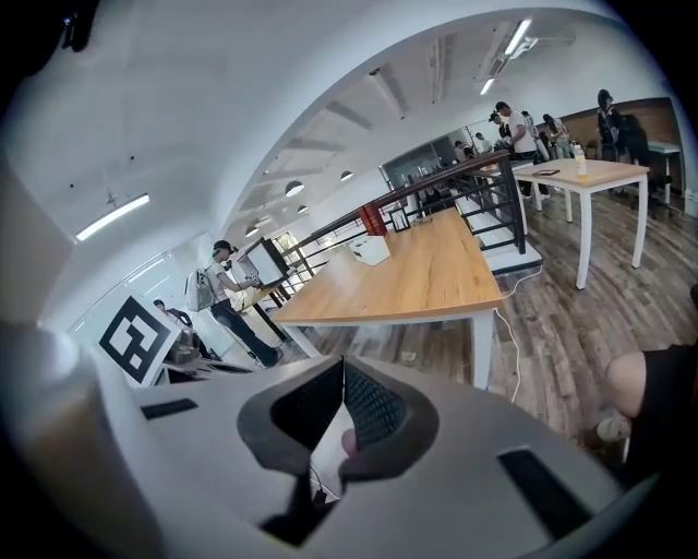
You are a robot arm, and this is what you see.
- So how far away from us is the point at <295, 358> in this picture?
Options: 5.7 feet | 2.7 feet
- 5.7 feet
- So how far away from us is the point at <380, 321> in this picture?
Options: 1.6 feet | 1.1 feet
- 1.6 feet
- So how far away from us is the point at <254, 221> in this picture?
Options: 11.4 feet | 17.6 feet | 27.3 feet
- 17.6 feet
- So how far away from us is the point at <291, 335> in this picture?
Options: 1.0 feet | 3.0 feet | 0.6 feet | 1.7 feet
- 3.0 feet
